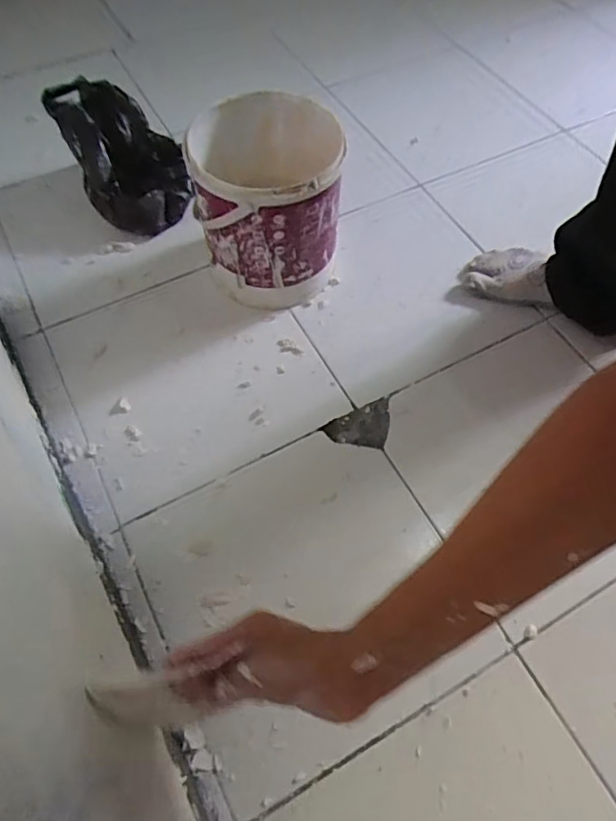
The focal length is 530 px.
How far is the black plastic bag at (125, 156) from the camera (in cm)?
77.0
